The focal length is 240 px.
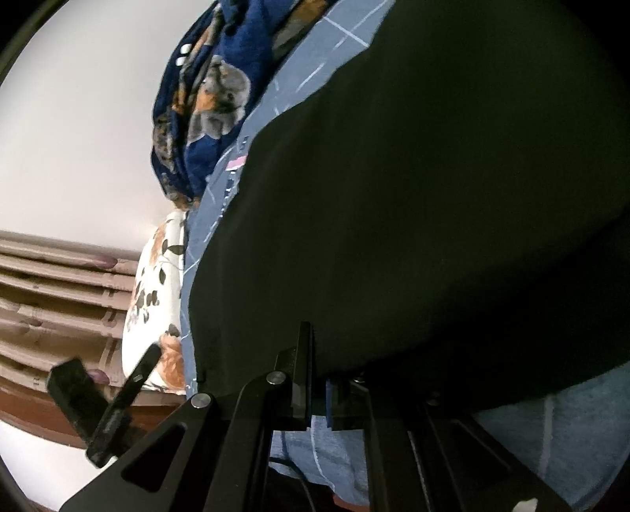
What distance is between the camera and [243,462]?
0.135ft

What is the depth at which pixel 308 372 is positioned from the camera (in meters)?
0.081

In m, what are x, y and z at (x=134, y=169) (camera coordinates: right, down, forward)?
(-0.579, -0.317, 0.579)

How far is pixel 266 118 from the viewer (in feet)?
0.869

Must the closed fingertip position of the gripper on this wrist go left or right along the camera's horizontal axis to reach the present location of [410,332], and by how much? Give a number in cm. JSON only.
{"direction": "right", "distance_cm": 3.2}

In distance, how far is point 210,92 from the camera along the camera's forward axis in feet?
0.941

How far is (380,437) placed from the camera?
0.050 metres

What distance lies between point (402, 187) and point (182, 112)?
1.483 feet

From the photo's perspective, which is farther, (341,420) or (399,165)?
(399,165)

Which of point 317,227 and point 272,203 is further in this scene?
point 272,203

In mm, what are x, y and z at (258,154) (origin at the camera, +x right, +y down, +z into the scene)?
(-50, -104, 201)

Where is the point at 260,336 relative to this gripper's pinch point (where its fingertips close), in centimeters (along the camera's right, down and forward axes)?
(-3.9, 1.3, 3.7)

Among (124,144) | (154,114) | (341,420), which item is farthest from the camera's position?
(124,144)

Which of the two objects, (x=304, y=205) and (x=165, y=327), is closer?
(x=304, y=205)

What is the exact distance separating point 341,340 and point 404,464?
0.059m

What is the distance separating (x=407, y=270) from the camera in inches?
3.21

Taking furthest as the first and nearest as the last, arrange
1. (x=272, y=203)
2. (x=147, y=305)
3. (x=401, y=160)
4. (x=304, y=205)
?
(x=147, y=305), (x=272, y=203), (x=304, y=205), (x=401, y=160)

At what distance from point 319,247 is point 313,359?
0.060 metres

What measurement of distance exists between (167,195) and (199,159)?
18.5 cm

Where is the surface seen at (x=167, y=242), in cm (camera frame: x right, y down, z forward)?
(-45.7, -7.9, 65.9)

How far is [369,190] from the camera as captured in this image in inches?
3.89

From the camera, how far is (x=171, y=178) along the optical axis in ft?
1.454

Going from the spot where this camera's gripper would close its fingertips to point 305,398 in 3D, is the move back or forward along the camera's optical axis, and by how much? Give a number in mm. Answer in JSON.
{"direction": "back", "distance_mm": 60}

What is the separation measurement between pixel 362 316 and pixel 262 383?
0.046 m

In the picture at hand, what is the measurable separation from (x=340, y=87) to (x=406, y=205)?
0.335 feet

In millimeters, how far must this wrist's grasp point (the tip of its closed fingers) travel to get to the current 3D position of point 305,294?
23

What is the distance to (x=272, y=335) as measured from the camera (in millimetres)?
155
